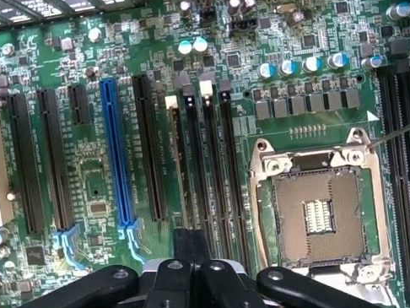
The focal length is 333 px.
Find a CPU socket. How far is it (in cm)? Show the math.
Position in the image: (319, 215)
Endpoints: (254, 227), (385, 215)
Apparent size = √((385 - 254)² + (227 - 215)²) = 132 px
Real size ≈ 7.8 cm
Distance from the camera = focal length · real size / apparent size = 333 · 7.8 / 132 = 19.7 cm
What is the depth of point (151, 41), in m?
0.208
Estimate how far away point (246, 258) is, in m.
0.204
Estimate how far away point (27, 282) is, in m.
0.220
